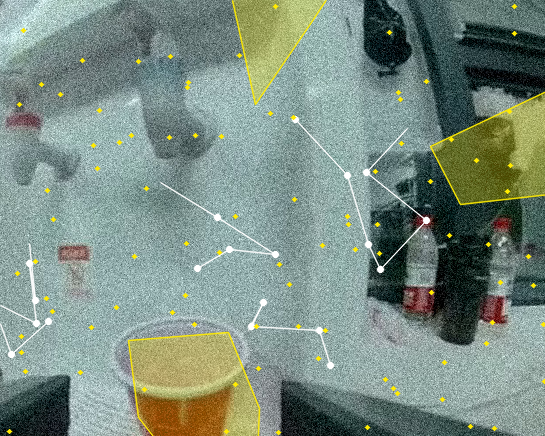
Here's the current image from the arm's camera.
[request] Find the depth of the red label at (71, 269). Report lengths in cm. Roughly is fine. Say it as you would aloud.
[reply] sixteen centimetres
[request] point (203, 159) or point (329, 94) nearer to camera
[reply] point (329, 94)
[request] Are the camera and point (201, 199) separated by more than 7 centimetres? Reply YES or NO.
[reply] YES
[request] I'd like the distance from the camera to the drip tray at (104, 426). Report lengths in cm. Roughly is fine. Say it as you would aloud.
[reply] twelve centimetres
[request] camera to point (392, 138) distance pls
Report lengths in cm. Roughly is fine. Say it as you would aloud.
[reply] seventy-five centimetres
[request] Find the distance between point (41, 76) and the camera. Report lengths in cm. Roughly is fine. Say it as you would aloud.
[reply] sixteen centimetres
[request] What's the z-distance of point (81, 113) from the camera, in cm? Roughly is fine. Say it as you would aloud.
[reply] sixteen centimetres
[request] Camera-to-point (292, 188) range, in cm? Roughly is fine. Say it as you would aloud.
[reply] fifteen centimetres
